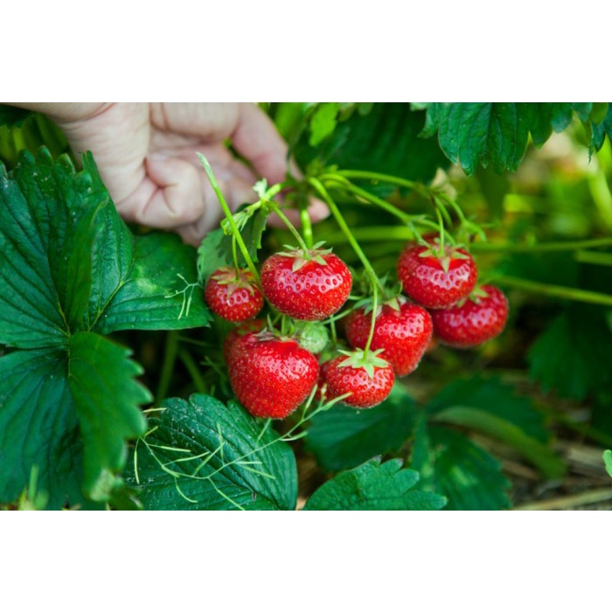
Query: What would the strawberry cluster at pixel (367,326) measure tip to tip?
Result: approximately 11.0 cm
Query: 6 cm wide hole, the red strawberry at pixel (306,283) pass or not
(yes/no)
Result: yes
